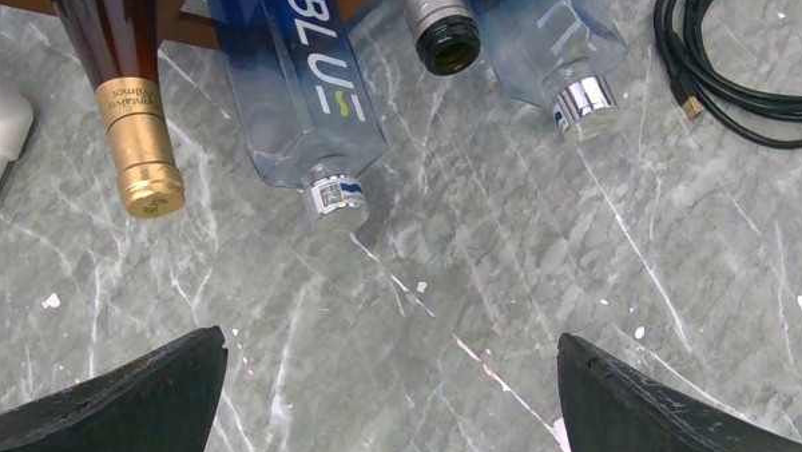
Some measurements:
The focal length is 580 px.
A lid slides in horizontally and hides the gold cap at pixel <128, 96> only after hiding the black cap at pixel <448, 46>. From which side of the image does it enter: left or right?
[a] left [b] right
[b] right
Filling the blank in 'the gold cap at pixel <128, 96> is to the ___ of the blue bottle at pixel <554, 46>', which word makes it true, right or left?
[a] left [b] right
[a] left
